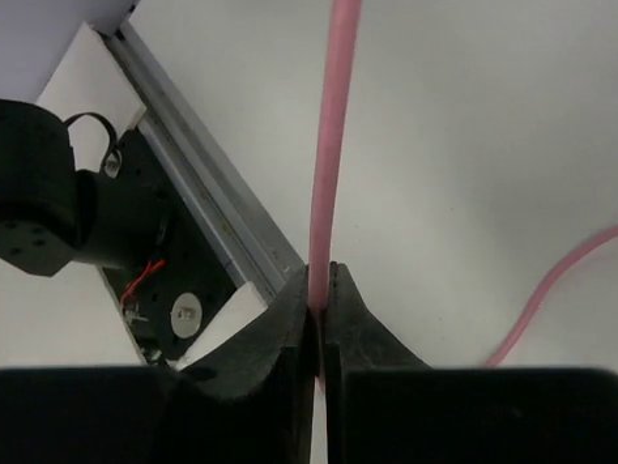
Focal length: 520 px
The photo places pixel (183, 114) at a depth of 409 mm.
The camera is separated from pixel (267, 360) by 83 mm.
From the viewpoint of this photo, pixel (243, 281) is 329 mm away.
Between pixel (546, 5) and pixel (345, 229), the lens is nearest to pixel (546, 5).
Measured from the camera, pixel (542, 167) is 223 mm away.
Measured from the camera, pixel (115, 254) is 356 mm away.
